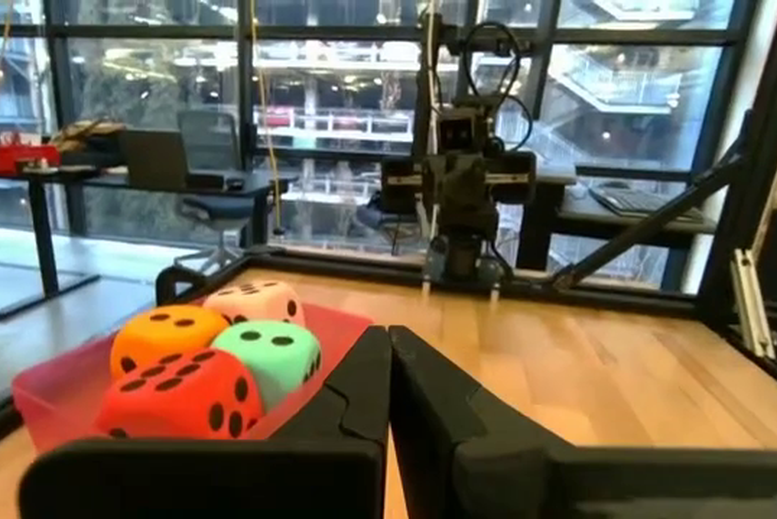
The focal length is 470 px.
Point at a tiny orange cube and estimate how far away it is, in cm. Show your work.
Location: (175, 330)
Edge pixels: (111, 352), (220, 314)
Apparent size = √((220 - 111)² + (352 - 314)²) = 115 px
Actual size ≈ 8.4 cm
Depth = focal length × actual size / apparent size = 470 × 8.4 / 115 = 34.3 cm
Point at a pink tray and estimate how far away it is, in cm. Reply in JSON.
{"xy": [59, 389], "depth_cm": 33.4}
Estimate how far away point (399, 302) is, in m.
0.642
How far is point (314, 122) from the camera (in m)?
2.640
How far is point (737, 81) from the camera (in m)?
2.127
